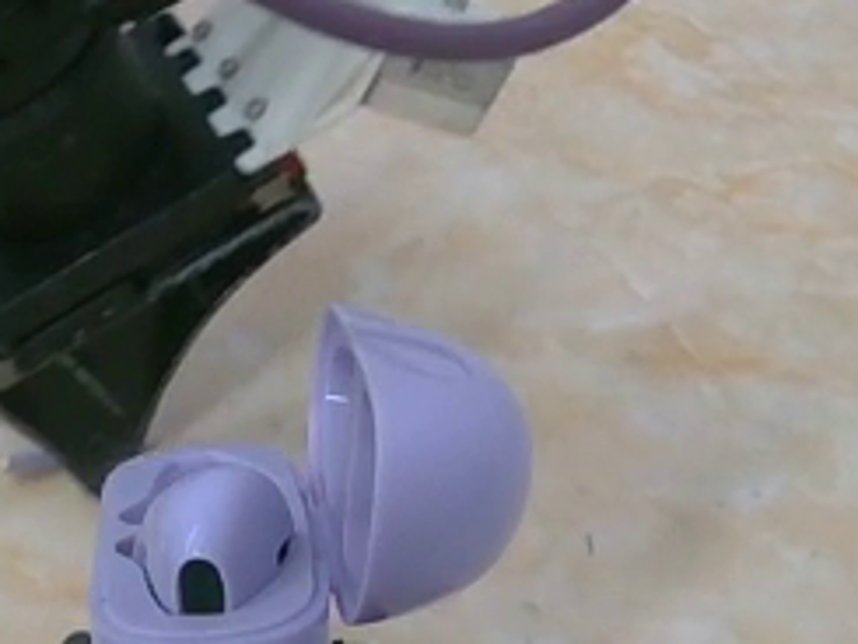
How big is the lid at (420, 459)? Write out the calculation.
Physical size ≈ 2.5 cm
Endpoints: (420, 330), (420, 607)
Apparent size = 607 - 330 = 277 px
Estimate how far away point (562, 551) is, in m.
0.403
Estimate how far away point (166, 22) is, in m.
0.363
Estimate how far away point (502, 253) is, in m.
0.492
